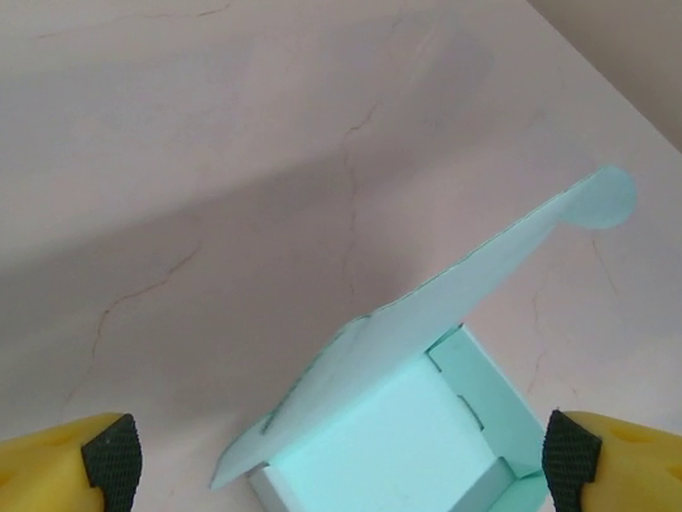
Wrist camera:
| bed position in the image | not in the image |
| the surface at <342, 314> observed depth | 337 mm |
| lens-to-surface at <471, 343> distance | 317 mm |
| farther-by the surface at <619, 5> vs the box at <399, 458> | 391 mm |
